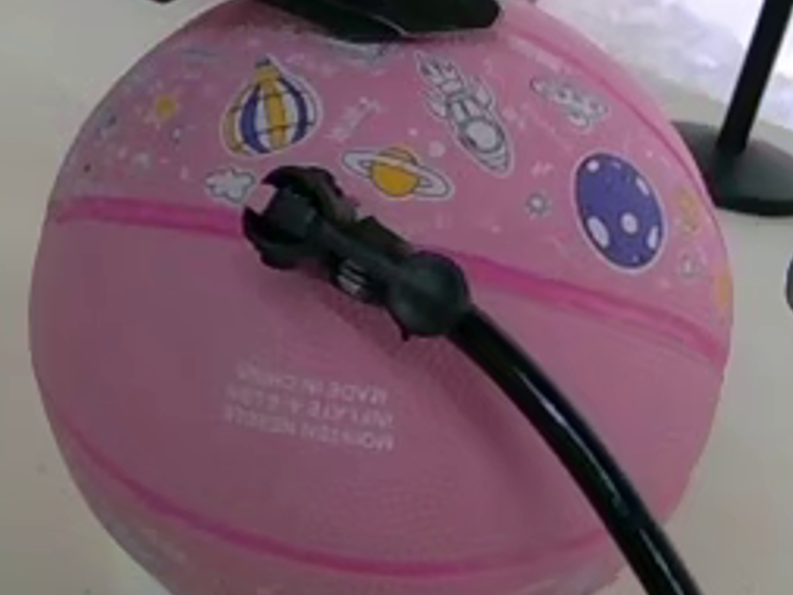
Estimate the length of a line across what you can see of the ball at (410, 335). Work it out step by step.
True size ≈ 15.9 cm
Edges: (32, 335), (728, 335)
Apparent size = 728 − 32 = 696 px
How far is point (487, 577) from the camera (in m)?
0.26
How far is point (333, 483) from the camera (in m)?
0.25
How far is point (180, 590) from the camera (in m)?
0.28
